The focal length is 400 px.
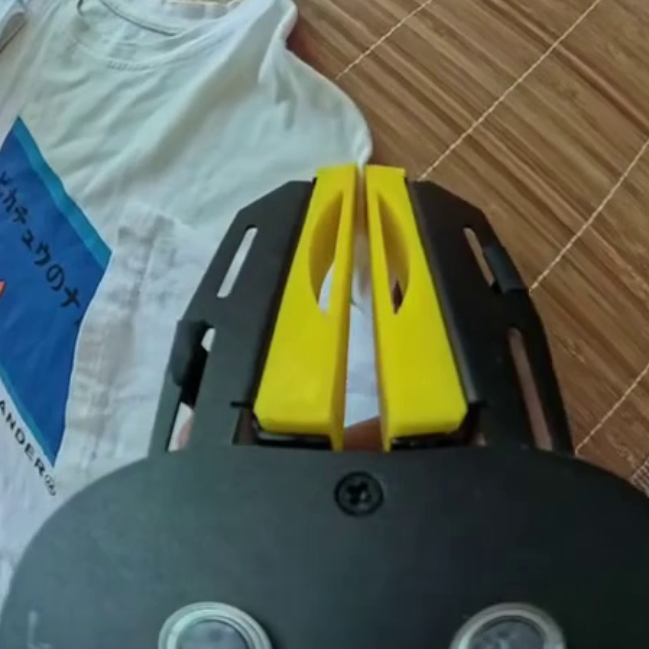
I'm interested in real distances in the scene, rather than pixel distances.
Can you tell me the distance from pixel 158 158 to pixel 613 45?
0.277 metres

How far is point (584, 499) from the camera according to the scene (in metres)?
0.050

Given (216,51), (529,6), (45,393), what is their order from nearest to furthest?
(529,6), (216,51), (45,393)

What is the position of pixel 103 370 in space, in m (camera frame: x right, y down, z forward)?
(-0.129, 0.034, 0.226)

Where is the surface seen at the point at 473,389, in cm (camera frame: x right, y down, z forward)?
(2.5, 1.2, 6.8)

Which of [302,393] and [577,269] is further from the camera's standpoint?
[577,269]

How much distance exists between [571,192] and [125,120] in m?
0.266

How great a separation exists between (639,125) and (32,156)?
1.318 ft

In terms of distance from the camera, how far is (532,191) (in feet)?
0.554

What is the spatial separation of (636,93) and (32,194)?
399 millimetres

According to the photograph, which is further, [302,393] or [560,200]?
[560,200]

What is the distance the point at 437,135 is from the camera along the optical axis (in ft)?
0.581

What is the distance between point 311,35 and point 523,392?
0.712ft

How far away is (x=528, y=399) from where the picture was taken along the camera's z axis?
6.7 centimetres

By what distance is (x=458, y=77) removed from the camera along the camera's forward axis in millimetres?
172

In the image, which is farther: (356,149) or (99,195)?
(99,195)

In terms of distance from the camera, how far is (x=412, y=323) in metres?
0.077

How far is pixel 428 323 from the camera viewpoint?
7.7cm

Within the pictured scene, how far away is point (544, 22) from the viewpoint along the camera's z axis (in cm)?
15.6

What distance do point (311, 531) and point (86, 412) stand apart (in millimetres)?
232

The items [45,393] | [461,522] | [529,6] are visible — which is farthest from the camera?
[45,393]

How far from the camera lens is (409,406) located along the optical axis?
69 mm

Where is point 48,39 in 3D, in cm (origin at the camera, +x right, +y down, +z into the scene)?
(-24.4, -20.9, 23.6)
